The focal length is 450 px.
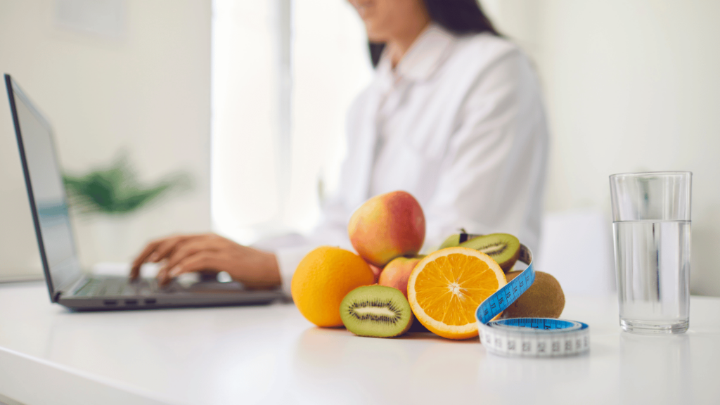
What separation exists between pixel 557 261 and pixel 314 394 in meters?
2.20

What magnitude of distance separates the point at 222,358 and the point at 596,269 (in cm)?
209

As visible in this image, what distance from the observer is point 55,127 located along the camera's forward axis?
168 cm

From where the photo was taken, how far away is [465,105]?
4.10 feet

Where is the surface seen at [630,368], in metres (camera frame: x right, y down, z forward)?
(0.20, 0.12, 0.33)

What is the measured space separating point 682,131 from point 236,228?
2.62m

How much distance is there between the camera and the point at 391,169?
4.62ft

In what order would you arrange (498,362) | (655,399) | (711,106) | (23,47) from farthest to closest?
1. (711,106)
2. (23,47)
3. (498,362)
4. (655,399)

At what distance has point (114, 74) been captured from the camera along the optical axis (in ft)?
6.30

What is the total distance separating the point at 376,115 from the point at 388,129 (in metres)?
0.06

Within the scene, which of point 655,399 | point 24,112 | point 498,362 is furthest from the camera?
point 24,112

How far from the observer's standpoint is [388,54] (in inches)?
64.1

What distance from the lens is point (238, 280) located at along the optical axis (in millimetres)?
831

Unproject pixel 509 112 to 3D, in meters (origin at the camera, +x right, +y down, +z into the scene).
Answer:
(0.39, -0.23, 1.17)

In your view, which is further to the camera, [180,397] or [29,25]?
[29,25]

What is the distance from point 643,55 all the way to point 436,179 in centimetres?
231

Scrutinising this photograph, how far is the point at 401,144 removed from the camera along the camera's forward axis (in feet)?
4.58

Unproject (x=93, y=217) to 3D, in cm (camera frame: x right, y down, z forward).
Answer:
(-104, 6, 175)

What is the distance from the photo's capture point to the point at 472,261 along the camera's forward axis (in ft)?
1.44

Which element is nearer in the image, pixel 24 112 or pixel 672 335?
pixel 672 335

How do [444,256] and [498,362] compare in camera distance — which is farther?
[444,256]

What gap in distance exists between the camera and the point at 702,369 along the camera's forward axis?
1.07ft

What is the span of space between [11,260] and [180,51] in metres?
1.24
